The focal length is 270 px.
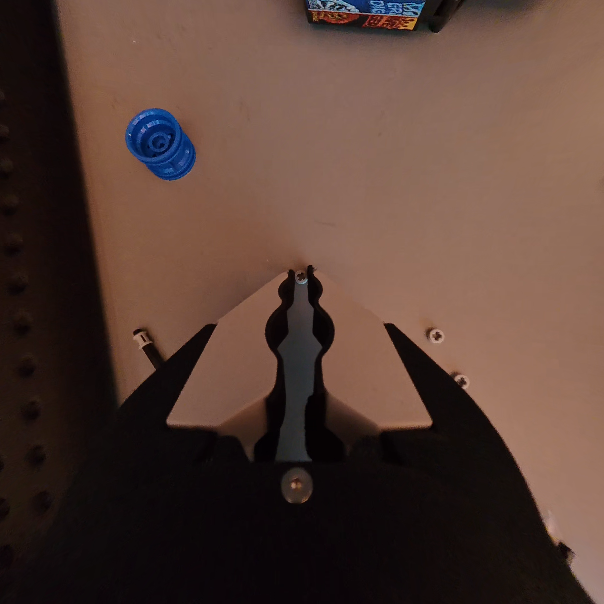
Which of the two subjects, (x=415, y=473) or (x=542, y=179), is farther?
(x=542, y=179)

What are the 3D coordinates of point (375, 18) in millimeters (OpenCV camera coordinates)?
(42, -162, 152)

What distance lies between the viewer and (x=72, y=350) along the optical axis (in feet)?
0.464

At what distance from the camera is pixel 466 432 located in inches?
2.48

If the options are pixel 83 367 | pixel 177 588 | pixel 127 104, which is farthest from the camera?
pixel 127 104

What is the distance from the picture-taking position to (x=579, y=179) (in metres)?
0.150

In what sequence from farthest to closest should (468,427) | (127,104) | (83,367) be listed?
1. (127,104)
2. (83,367)
3. (468,427)

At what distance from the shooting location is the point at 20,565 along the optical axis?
0.425 feet

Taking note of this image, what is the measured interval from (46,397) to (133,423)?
0.383ft

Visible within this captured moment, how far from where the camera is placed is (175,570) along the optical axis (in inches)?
1.59

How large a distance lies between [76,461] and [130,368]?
1.87 inches

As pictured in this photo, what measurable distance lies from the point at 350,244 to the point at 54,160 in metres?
0.178

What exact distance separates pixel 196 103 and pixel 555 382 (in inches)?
10.24

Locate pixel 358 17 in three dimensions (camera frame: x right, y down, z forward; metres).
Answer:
(0.032, -0.163, 0.152)

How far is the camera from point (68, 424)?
0.136 meters

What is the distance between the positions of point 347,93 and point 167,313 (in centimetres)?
17.0

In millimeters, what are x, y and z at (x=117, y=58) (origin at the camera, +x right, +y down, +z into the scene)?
(-120, -158, 172)

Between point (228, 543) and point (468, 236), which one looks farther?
point (468, 236)

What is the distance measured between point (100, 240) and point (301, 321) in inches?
5.20

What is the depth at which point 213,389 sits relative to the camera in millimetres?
72

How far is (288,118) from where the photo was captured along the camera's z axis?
6.41 inches

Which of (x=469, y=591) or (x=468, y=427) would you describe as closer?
(x=469, y=591)

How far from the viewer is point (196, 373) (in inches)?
2.99
